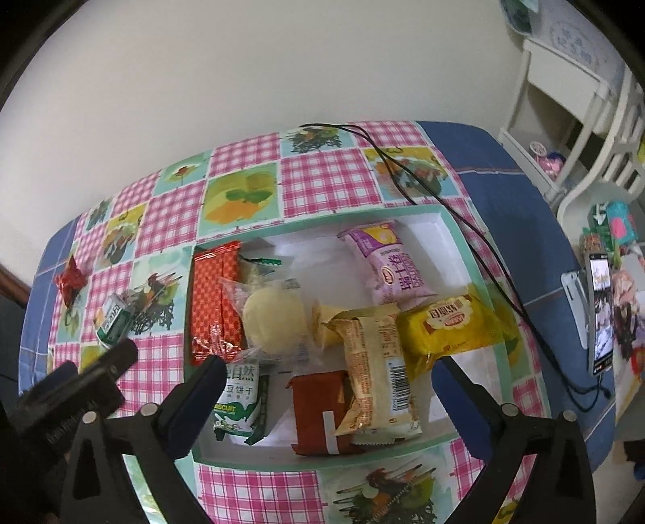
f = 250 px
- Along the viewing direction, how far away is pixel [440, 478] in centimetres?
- 15.5 centimetres
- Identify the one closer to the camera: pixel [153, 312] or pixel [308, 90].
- pixel [153, 312]
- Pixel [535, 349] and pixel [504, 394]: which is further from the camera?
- pixel [535, 349]
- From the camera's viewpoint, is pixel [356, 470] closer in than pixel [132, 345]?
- no
